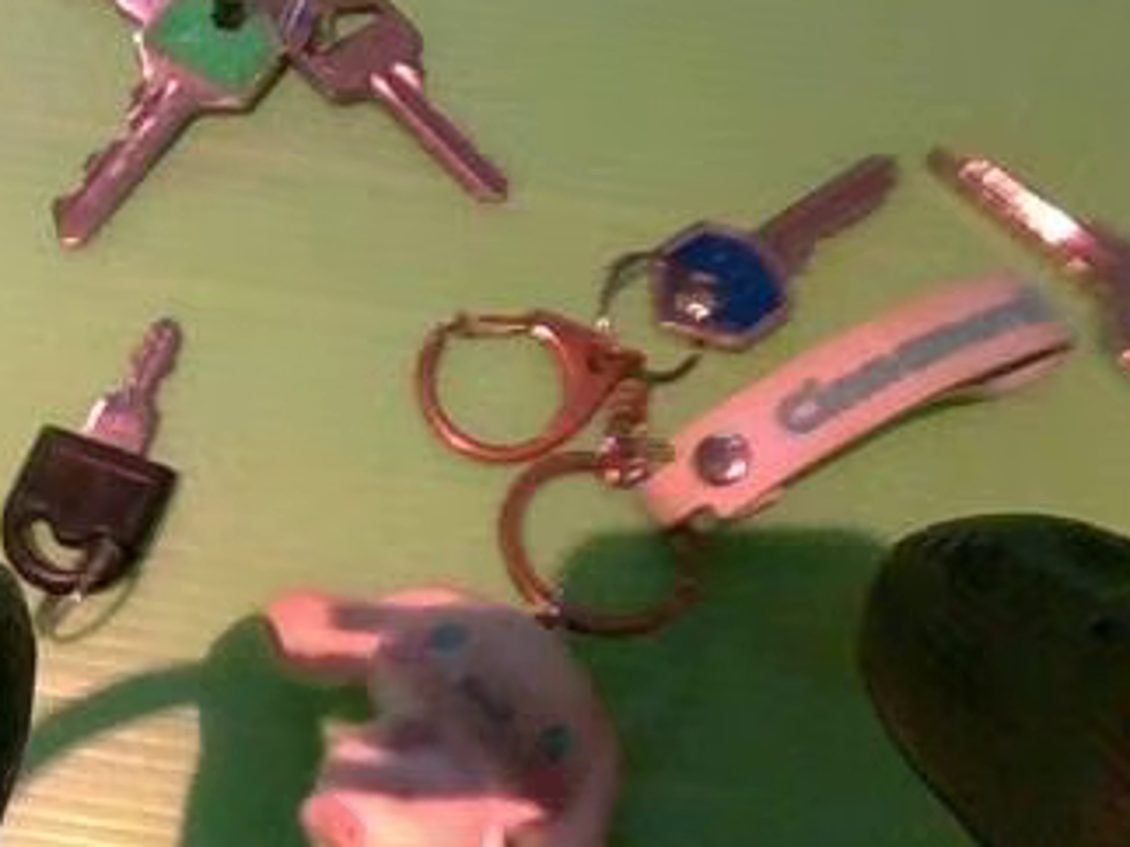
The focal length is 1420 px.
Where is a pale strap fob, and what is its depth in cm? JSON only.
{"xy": [858, 390], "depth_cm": 18.7}
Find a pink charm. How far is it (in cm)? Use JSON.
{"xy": [456, 757], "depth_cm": 16.0}
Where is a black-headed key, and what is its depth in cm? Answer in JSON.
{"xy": [89, 491], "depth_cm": 18.7}
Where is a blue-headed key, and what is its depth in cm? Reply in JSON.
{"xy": [736, 281], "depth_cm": 20.2}
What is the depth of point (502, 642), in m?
0.17
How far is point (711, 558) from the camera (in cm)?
19.1
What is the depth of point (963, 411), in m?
0.20
